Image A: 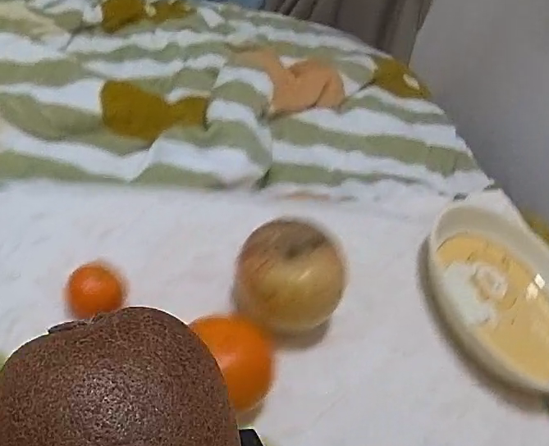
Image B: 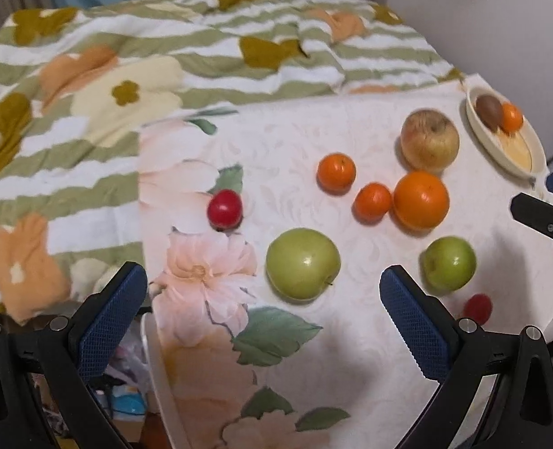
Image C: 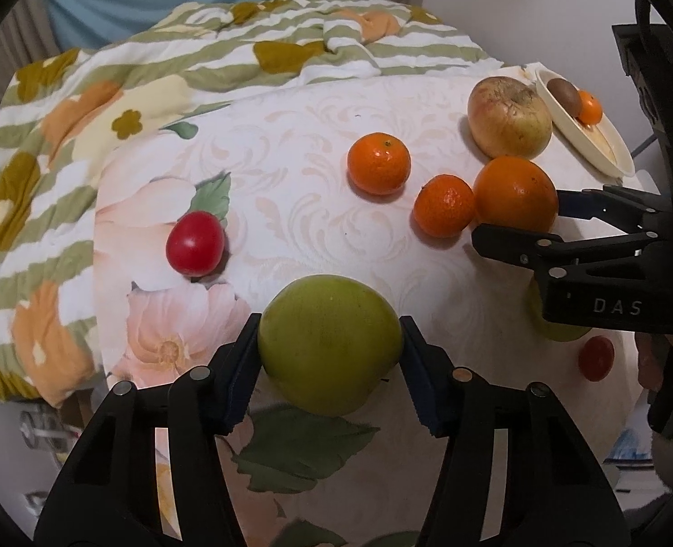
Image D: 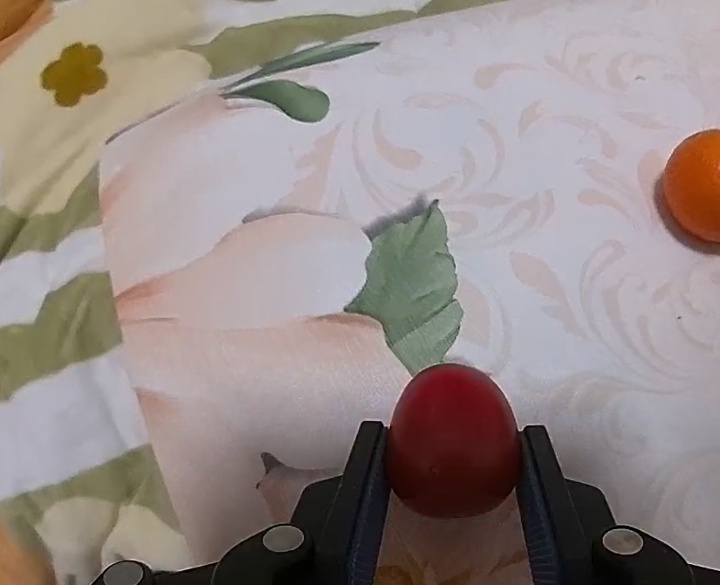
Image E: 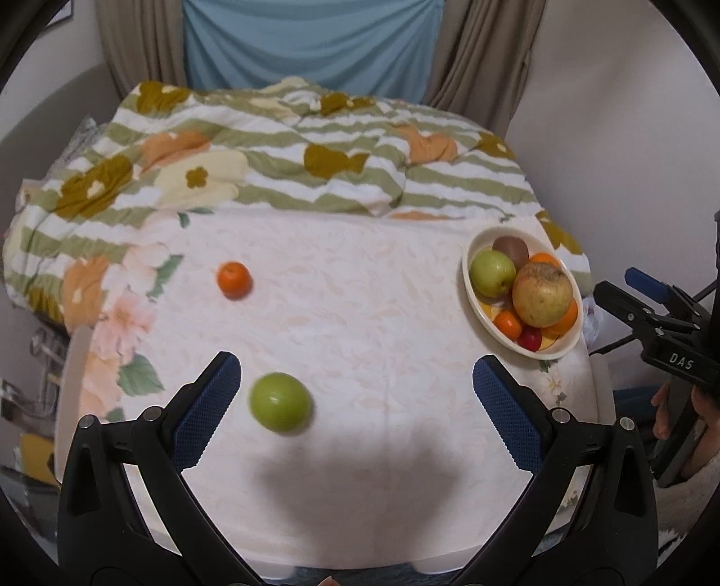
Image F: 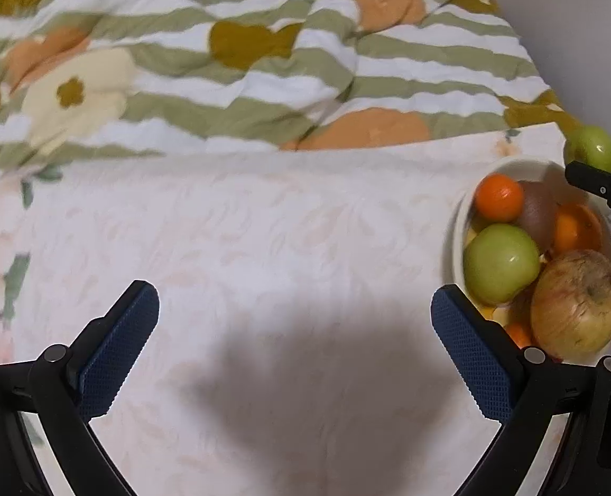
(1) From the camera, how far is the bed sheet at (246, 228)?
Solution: ~0.236 m
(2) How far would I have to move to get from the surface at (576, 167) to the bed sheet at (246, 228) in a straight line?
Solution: ~0.255 m
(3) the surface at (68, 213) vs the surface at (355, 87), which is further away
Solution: the surface at (355, 87)
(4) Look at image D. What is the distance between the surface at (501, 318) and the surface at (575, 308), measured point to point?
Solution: ~0.023 m
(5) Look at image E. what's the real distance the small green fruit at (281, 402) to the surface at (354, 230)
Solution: ~0.235 m
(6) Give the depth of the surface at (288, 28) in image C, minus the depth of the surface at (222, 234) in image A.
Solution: 0.160 m
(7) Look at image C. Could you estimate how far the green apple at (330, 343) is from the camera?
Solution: ~0.085 m
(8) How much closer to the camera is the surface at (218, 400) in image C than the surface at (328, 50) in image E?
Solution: 0.982 m
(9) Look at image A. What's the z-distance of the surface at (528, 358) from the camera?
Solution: ~0.397 m
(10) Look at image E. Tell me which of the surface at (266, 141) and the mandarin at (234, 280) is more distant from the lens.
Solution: the surface at (266, 141)
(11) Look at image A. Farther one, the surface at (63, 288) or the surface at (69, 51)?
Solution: the surface at (69, 51)
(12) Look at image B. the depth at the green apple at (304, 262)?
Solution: ~0.188 m
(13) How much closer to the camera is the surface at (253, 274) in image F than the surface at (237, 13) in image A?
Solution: 1.024 m
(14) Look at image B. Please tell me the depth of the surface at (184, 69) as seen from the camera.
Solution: ~0.548 m
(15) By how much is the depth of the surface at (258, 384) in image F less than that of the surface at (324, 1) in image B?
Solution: 0.646 m
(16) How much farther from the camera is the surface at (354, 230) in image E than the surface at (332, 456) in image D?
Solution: 0.221 m
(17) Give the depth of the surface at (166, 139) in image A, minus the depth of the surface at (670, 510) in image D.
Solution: 0.572 m
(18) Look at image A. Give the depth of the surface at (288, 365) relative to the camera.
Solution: ~0.318 m
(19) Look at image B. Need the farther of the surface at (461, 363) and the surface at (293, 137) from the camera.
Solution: the surface at (293, 137)
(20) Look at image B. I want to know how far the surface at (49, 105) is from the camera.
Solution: ~0.480 m
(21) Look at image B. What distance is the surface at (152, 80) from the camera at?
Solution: ~0.520 m
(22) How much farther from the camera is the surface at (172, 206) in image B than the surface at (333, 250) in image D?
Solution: 0.081 m
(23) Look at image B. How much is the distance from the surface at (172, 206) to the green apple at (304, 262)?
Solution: ~0.133 m
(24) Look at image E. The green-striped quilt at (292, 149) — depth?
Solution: ~0.695 m
